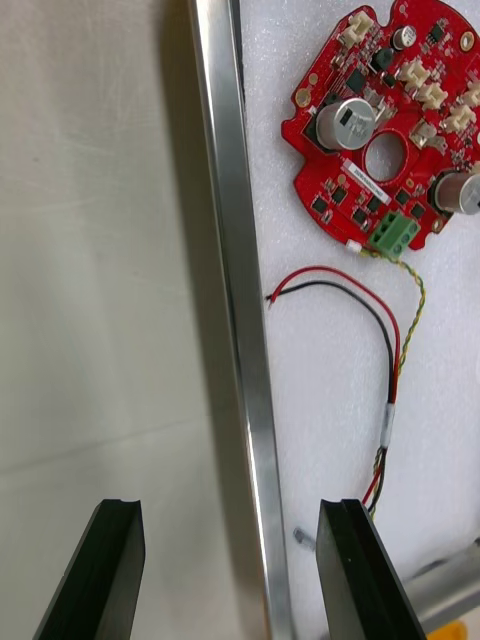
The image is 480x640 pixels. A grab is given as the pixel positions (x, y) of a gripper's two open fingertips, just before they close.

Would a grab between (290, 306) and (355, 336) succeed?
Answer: No

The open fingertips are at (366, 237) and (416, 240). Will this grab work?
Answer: Yes

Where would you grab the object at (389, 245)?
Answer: [[365, 227], [416, 247]]

